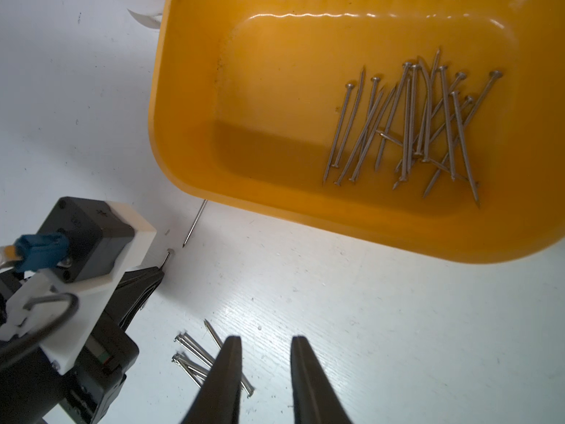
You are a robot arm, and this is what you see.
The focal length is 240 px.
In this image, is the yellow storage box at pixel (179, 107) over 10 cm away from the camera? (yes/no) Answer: yes
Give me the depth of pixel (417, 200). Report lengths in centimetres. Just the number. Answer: 18.7
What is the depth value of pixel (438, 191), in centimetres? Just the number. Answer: 18.4
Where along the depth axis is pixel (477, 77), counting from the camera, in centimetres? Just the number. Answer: 17.7
